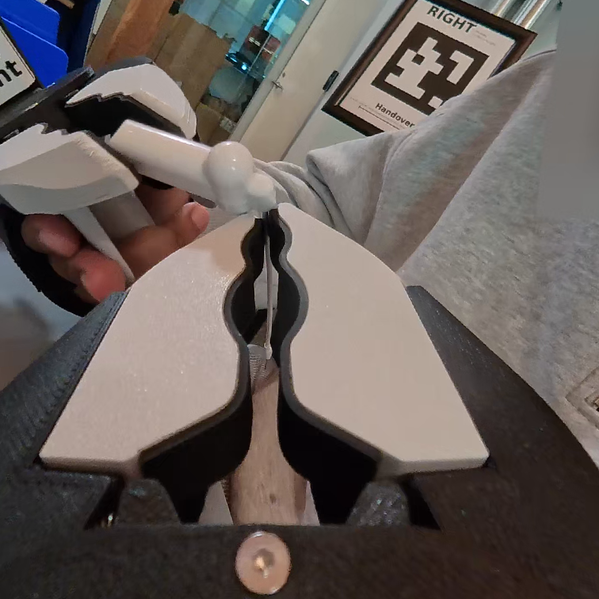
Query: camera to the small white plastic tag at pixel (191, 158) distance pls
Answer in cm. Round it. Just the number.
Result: 11
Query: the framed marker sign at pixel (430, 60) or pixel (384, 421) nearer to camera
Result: pixel (384, 421)
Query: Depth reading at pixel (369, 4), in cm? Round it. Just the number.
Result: 314
